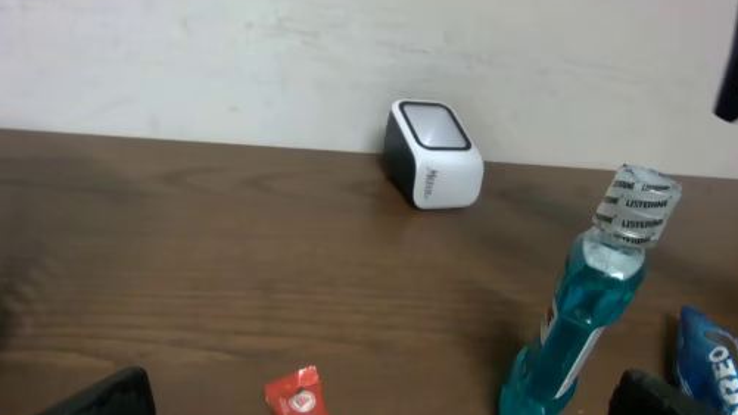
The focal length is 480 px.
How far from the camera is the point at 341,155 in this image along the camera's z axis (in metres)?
0.63

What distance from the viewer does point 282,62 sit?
57.0cm

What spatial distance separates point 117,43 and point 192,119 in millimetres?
109

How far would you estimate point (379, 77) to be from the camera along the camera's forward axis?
1.979 feet

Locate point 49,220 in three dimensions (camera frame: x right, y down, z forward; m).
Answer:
(-0.270, 0.011, 0.406)

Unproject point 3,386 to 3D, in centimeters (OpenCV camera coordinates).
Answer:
(-20.5, 10.1, 26.7)

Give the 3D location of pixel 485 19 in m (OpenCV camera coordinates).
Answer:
(0.144, -0.232, 0.597)

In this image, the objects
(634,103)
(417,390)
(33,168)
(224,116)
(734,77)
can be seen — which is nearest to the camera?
(734,77)

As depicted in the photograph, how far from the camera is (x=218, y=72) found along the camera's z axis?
56.0cm

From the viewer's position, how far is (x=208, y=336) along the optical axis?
32.5 cm

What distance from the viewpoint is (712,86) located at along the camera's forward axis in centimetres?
71.8

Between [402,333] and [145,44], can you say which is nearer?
[402,333]

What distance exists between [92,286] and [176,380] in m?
0.11

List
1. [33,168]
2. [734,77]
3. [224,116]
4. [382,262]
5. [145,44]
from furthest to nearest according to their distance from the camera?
[224,116]
[145,44]
[33,168]
[382,262]
[734,77]

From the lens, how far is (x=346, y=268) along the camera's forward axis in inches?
16.51

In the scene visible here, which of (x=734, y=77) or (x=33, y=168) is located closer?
(x=734, y=77)

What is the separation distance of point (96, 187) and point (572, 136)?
622 millimetres

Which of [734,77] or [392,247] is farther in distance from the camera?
[392,247]

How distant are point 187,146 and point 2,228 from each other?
22.3 cm

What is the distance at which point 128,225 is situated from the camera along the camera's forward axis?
0.42m

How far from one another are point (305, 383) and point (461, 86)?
0.46 m

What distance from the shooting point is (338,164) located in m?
0.60

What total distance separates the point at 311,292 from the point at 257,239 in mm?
85
